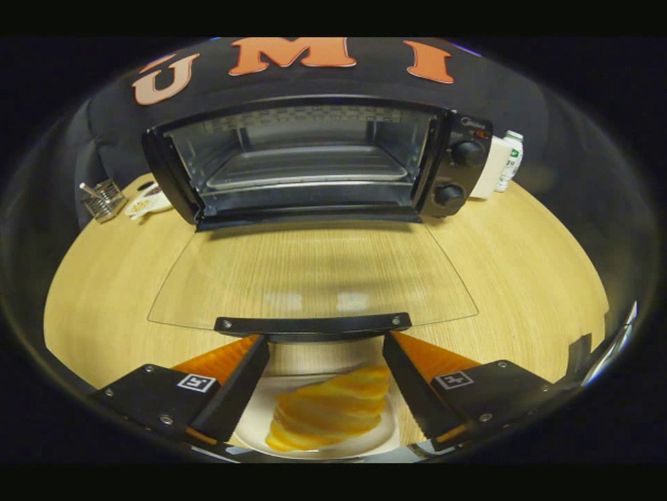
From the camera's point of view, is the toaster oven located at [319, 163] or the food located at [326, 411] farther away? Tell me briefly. The more distant is the toaster oven.
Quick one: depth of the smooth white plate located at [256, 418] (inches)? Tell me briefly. It's roughly 4.8 inches from the lens.
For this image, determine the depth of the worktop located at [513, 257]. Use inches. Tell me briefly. Depth: 10.3 inches.
